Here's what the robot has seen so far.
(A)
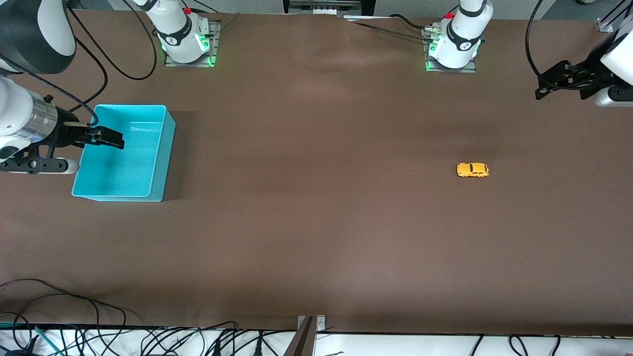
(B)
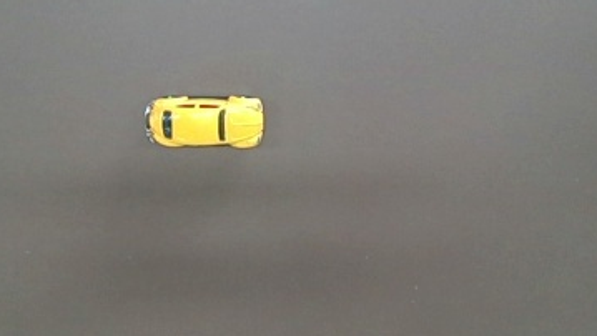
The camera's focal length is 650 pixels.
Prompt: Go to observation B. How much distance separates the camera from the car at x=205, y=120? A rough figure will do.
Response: Around 23 inches.

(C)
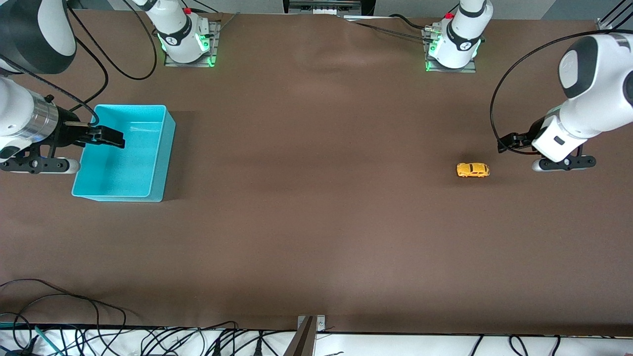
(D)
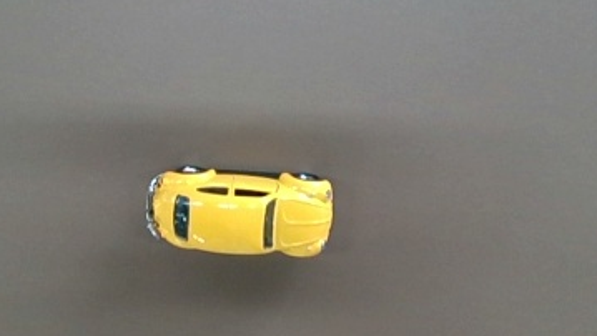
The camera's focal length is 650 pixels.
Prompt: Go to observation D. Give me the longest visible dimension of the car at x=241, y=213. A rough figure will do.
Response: 4 inches or so.

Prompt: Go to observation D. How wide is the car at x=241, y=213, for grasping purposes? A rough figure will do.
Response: About 2 inches, judging by the image.

